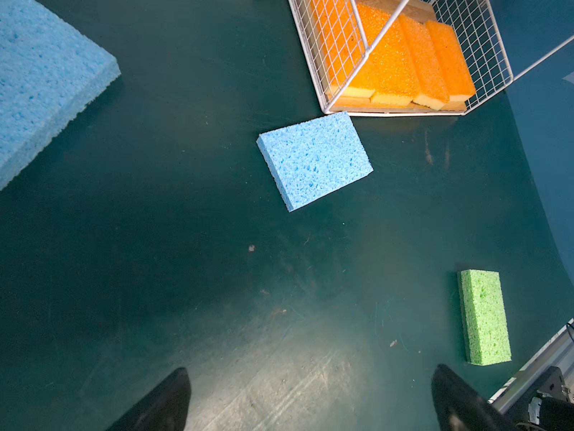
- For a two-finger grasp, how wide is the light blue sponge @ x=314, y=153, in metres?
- 0.072 metres or so.
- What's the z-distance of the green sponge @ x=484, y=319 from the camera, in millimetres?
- The camera is 320 millimetres from the green sponge @ x=484, y=319.
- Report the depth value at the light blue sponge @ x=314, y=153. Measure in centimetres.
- Looks like 24.8 centimetres.
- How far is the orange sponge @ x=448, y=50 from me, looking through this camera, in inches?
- Roughly 14.6 inches from the viewpoint.
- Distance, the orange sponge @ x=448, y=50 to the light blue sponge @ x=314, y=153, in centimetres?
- Somewhere around 30.4 centimetres.
